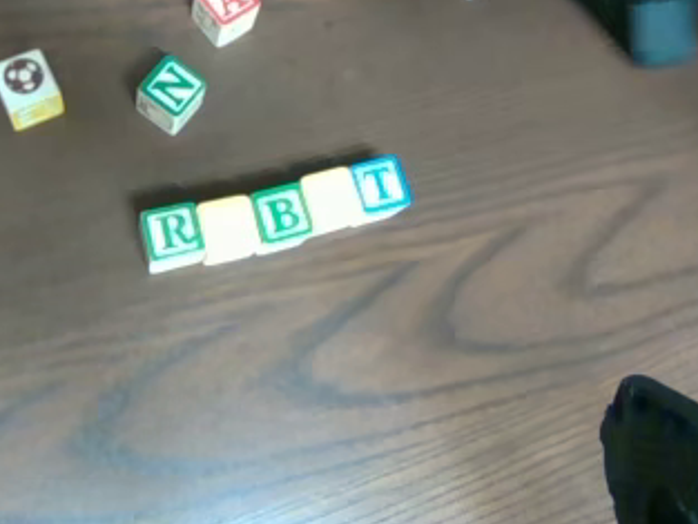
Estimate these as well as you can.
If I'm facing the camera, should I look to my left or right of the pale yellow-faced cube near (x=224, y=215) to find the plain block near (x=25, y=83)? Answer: Right.
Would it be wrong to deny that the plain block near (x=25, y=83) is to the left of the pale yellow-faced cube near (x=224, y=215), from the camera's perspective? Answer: Yes.
